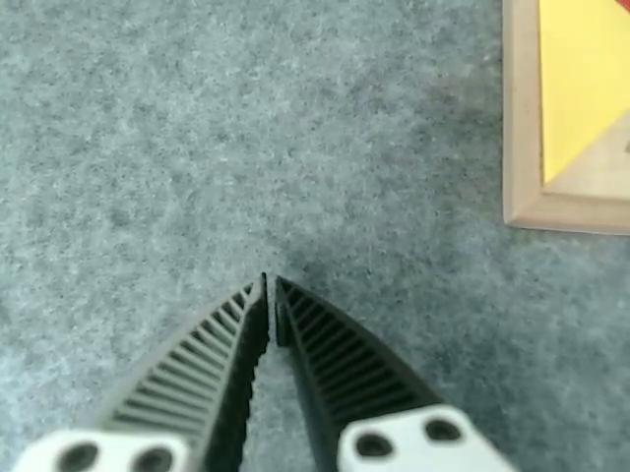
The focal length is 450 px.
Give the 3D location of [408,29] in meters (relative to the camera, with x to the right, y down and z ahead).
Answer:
(0.043, -0.082, 0.185)

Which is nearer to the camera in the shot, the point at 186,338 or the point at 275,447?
the point at 186,338

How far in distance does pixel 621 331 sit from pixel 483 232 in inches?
2.40

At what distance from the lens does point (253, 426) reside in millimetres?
158

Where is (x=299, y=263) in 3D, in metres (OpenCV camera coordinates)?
(-0.002, 0.012, 0.170)

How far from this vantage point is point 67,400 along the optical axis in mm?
163

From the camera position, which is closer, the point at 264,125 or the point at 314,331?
the point at 314,331

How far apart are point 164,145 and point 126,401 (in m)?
0.116

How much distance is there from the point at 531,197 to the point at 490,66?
2.36 inches

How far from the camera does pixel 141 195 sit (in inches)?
6.92

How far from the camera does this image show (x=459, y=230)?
0.171 m

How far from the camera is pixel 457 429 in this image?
75 millimetres

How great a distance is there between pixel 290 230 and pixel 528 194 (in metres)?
0.087

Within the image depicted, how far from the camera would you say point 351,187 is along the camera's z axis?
0.574ft

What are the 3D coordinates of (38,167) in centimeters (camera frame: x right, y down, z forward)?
(-10.5, -2.5, 17.8)

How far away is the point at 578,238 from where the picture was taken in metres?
0.170

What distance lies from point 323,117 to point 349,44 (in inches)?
1.30

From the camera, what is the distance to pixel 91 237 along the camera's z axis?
0.565 feet

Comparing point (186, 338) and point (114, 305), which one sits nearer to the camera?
point (186, 338)

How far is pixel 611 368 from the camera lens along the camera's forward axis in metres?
0.163

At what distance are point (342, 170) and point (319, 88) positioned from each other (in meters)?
0.036
